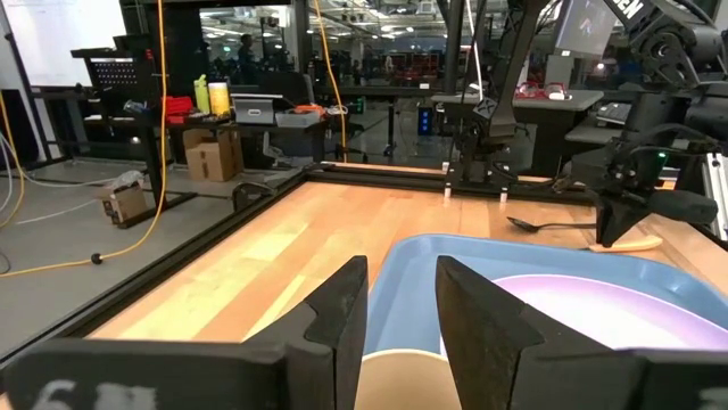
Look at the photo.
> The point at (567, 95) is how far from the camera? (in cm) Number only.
116.6
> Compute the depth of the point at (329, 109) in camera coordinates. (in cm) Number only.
210.8
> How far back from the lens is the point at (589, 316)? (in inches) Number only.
14.3
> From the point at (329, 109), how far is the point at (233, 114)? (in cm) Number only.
56.9
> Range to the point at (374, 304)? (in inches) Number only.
15.1
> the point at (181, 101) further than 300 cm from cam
no
